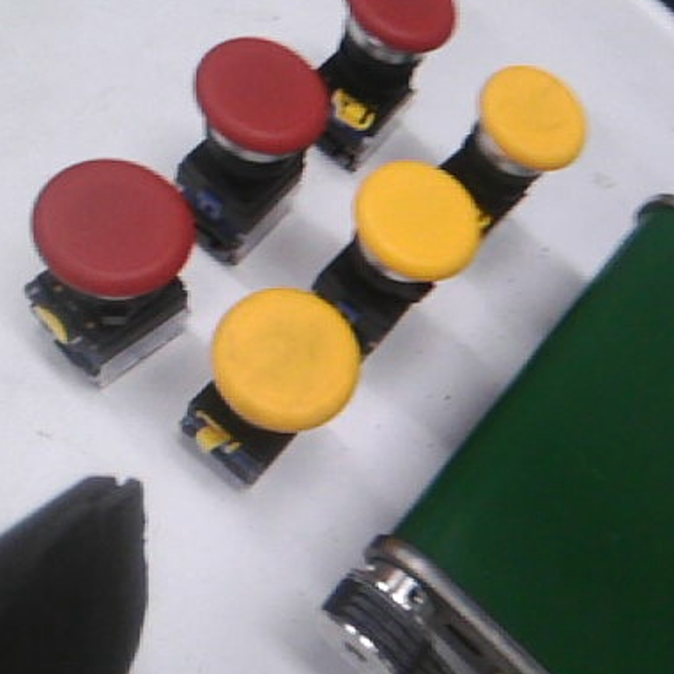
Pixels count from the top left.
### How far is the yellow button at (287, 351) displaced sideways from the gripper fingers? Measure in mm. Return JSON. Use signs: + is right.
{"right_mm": -33}

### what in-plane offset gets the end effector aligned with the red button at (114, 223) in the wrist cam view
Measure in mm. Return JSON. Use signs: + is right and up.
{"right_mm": -75, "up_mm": 21}

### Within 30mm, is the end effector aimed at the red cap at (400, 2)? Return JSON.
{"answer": false}

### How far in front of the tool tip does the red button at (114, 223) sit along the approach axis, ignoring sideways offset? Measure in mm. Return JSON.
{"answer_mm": 118}

